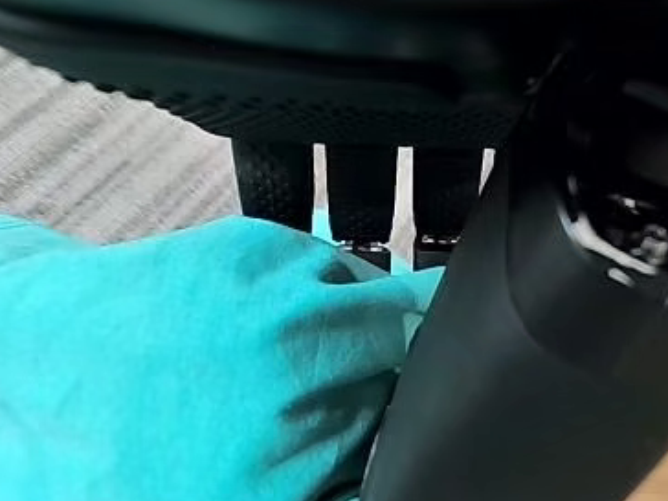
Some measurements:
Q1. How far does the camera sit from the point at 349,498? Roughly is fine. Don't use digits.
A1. nine centimetres

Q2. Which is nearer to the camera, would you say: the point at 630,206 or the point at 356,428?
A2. the point at 630,206

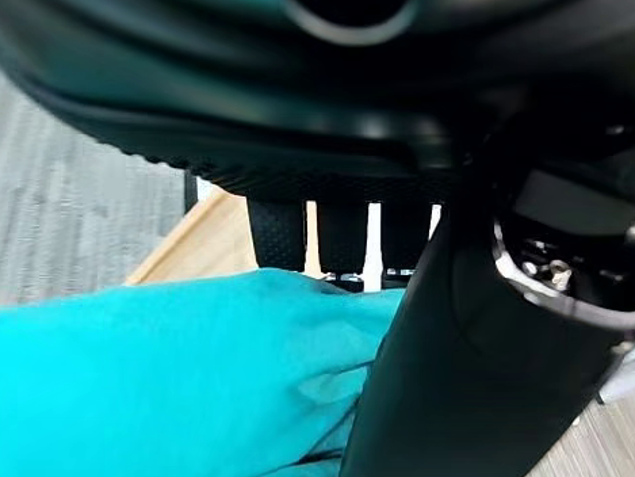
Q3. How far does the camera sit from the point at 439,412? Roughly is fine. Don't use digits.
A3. seven centimetres

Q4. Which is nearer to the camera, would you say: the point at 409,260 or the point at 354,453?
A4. the point at 354,453

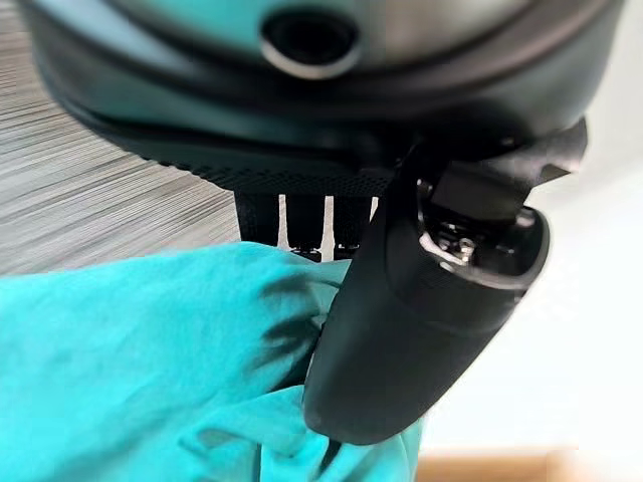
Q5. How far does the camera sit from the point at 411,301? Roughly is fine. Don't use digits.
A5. six centimetres

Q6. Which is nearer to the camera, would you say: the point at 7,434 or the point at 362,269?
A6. the point at 362,269

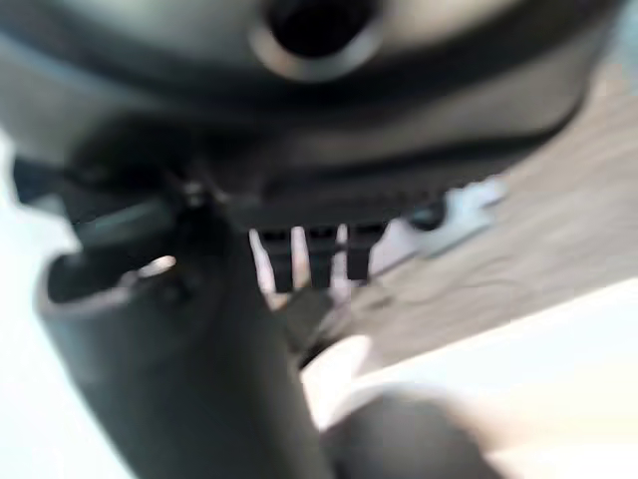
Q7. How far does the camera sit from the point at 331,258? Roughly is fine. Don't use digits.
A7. thirteen centimetres

